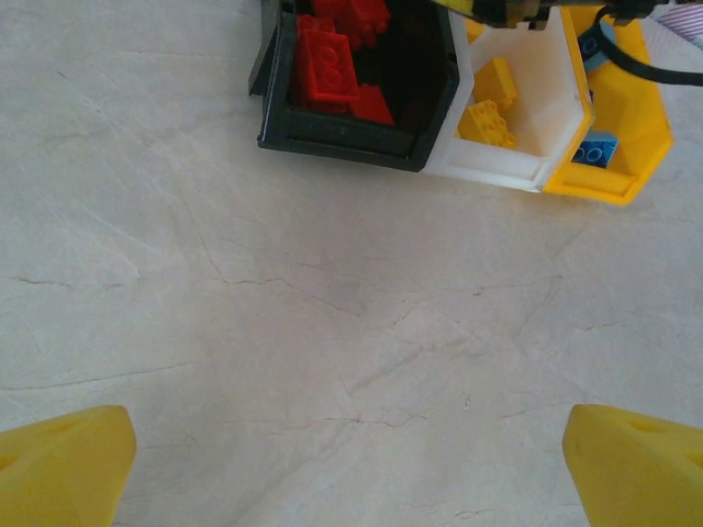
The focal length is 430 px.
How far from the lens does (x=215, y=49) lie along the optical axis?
11.71 inches

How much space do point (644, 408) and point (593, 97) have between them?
0.310 m

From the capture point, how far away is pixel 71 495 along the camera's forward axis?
74 mm

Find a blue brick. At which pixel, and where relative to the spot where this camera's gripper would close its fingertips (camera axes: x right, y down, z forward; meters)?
(594, 150), offset (0.224, -0.138, 0.292)

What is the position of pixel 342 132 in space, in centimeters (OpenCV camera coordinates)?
(-0.2, -8.5, 27.7)

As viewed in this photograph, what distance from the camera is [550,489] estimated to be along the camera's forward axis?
326 millimetres

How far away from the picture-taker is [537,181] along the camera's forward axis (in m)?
0.354

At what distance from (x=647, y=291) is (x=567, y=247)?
11.8cm

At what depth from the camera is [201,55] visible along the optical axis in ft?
0.955

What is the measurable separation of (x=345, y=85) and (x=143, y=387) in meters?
0.219

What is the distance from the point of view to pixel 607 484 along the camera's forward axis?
3.13 inches

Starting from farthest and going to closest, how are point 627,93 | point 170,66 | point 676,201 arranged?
point 676,201, point 627,93, point 170,66

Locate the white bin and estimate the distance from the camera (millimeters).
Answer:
(495,167), 331 millimeters

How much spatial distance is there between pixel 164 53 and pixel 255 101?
64mm

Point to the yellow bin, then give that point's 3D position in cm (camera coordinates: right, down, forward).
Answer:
[631,136], at (27.3, -12.3, 40.8)

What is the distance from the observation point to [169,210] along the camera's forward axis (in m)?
0.257

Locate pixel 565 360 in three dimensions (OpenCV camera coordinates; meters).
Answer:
(0.188, 0.082, 0.366)

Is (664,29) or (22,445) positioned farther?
(664,29)

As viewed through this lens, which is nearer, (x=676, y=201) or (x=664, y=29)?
(x=676, y=201)

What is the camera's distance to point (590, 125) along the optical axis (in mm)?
332
